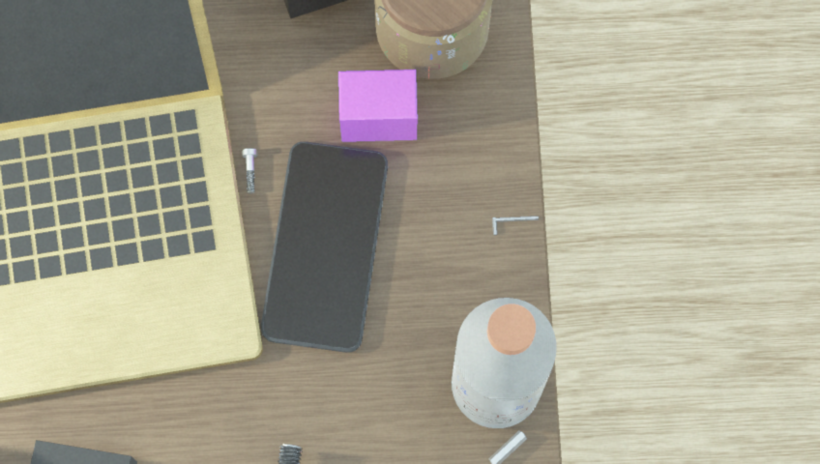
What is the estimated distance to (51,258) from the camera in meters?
1.312

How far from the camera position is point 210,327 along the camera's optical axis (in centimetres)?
130.0

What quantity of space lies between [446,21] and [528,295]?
0.211m

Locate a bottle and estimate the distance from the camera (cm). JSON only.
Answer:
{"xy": [502, 362], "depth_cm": 113.8}

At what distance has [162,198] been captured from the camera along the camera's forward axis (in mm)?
1324

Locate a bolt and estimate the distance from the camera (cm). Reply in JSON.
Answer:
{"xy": [249, 158], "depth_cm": 133.7}

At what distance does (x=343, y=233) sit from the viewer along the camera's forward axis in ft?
4.339

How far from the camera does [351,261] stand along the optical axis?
4.320 ft

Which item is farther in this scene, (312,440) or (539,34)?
(539,34)

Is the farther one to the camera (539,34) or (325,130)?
(539,34)

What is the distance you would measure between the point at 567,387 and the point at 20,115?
106.2 centimetres

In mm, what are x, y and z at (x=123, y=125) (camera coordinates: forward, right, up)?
(1340, -215, 80)

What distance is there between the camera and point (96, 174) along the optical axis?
132.9cm

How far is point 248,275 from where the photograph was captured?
4.297 ft

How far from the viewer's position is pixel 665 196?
7.533 feet

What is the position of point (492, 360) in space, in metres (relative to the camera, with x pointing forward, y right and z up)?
(1.141, 0.053, -0.082)

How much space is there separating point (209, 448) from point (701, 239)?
112.9 cm

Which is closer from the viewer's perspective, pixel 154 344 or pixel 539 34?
pixel 154 344

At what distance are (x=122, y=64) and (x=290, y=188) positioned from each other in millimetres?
154
